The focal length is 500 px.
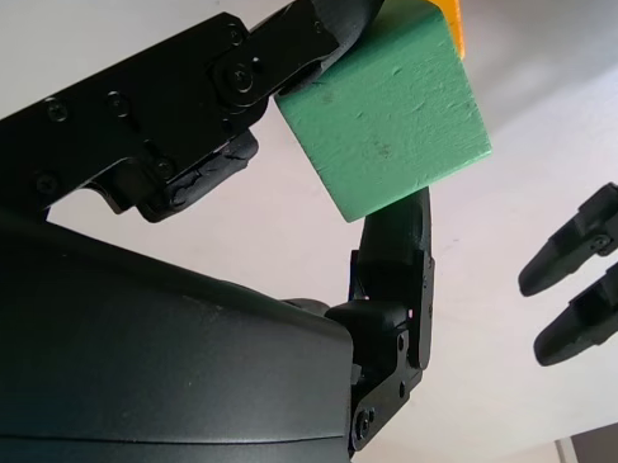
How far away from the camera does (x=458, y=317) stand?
0.498 meters

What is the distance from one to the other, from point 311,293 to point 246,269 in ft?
0.222

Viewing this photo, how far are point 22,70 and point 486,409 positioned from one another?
2.086 feet

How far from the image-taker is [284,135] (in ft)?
1.121

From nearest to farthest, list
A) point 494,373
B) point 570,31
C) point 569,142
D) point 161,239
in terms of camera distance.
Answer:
point 570,31 < point 569,142 < point 161,239 < point 494,373

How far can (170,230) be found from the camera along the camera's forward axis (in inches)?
16.62

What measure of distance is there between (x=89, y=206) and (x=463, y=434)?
1.979 feet

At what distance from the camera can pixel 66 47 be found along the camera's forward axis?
30.1 cm

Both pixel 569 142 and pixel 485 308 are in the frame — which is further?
pixel 485 308

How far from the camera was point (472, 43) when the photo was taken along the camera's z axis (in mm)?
281

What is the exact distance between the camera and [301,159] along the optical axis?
1.170 ft

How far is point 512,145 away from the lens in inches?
13.15

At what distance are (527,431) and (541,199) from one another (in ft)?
1.560

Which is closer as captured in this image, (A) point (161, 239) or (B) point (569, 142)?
(B) point (569, 142)

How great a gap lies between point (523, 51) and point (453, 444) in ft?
2.129

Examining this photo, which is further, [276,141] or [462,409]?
[462,409]

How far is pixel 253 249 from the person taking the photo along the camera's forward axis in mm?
437

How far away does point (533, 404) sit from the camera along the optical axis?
0.639m

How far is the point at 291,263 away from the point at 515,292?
20.9 cm

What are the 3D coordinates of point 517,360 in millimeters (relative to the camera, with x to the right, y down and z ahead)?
(231, 143, 558)

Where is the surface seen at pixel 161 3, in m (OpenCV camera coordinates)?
(-0.084, -0.130, 0.277)

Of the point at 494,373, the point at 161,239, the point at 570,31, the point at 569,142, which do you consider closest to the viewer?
the point at 570,31

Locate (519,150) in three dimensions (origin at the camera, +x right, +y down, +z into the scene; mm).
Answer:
(144, -56, 337)
